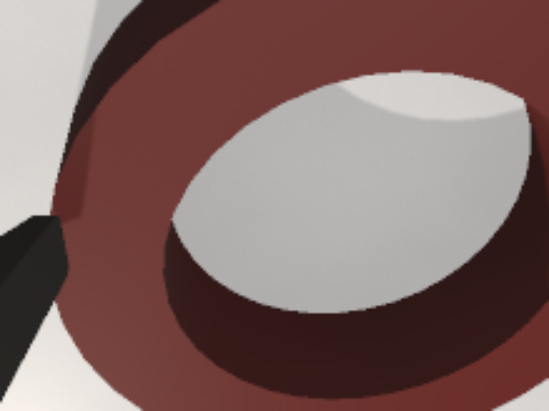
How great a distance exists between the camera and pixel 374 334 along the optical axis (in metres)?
0.16

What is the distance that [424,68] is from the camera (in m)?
0.10

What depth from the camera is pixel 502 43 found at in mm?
101

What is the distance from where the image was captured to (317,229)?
151 mm
